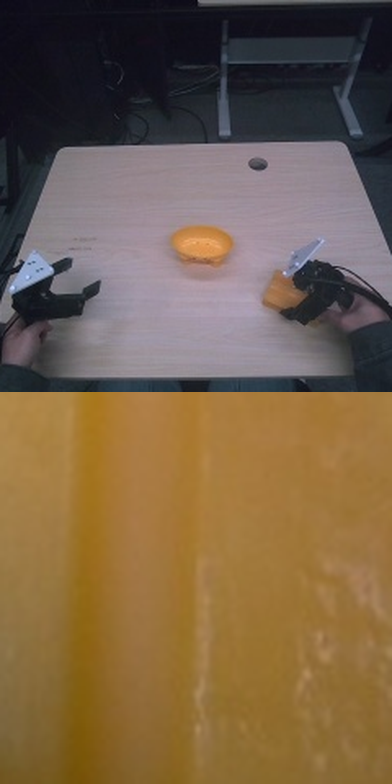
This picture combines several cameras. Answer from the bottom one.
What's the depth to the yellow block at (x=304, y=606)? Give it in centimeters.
6.8 cm
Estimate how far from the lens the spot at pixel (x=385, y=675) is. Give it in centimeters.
6.9 cm
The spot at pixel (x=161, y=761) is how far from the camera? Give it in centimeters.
6.9 cm
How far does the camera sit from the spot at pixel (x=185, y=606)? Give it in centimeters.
6.9 cm
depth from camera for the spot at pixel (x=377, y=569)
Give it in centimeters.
6.9 cm
